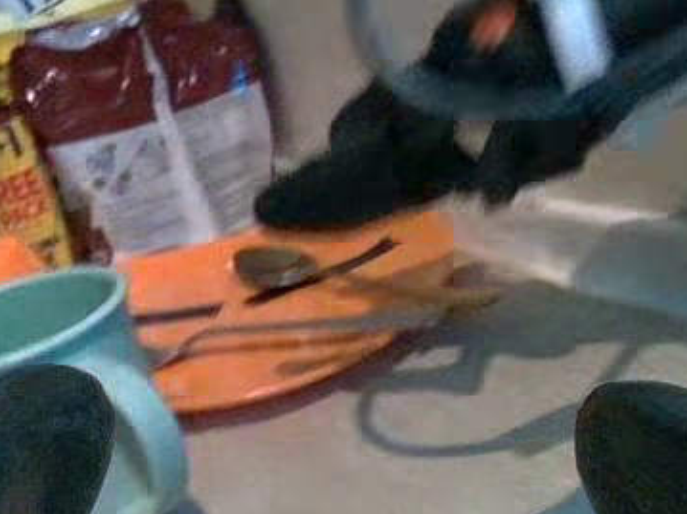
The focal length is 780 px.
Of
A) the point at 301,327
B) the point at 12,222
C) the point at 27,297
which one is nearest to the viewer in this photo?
the point at 27,297

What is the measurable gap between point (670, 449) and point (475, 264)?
333mm

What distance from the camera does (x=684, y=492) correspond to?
0.260ft

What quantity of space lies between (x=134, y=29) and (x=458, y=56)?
345 millimetres

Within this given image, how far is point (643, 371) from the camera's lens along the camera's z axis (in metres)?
0.30

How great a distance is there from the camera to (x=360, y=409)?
304 millimetres

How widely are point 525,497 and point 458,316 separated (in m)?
0.13

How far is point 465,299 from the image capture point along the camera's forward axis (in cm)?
37.1

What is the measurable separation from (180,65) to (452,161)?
33.6 cm

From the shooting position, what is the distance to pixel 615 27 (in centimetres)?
21.7

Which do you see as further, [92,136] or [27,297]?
[92,136]

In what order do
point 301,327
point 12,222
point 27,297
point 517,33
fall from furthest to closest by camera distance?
1. point 12,222
2. point 301,327
3. point 27,297
4. point 517,33

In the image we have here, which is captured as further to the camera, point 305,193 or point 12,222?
point 12,222

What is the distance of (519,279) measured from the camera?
0.39m

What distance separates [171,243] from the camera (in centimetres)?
53.8

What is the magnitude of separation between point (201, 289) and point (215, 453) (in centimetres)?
17.3

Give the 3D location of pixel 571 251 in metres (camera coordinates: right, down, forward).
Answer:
(0.106, -0.002, 0.377)

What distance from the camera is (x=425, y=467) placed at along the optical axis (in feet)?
0.87

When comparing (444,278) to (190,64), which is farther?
(190,64)

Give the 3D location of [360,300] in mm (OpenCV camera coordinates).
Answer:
(8, 23, 389)

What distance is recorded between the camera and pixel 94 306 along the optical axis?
0.27 metres

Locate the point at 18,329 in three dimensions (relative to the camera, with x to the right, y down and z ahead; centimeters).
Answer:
(-12.0, 2.7, 27.7)

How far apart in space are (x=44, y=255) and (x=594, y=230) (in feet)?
1.15
